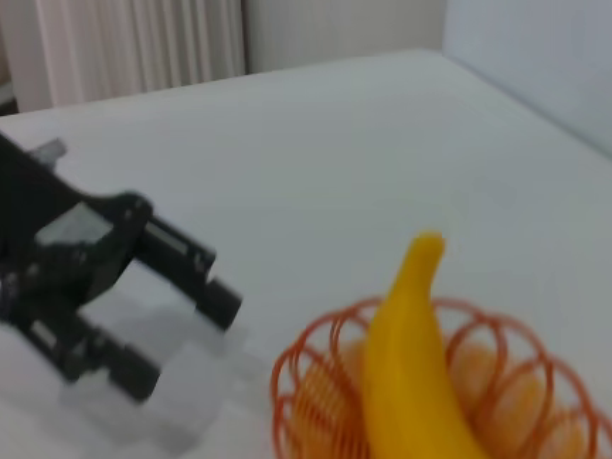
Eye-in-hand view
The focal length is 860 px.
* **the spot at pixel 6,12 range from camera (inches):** 60.5
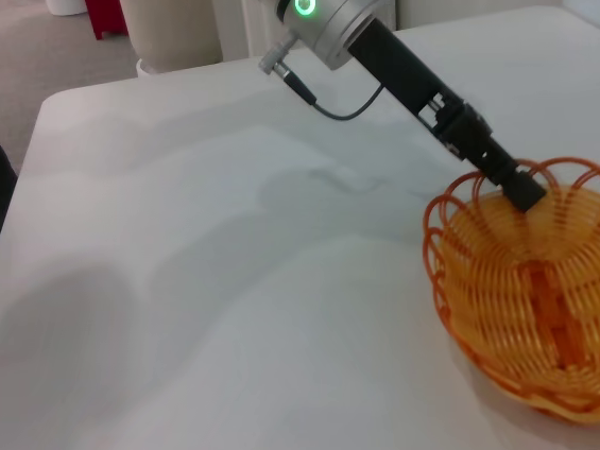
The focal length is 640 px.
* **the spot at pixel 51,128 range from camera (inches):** 25.2
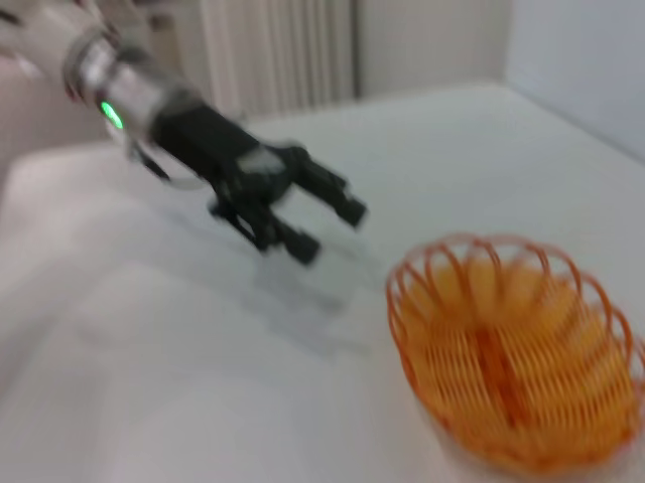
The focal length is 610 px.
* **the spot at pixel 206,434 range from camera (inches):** 13.5
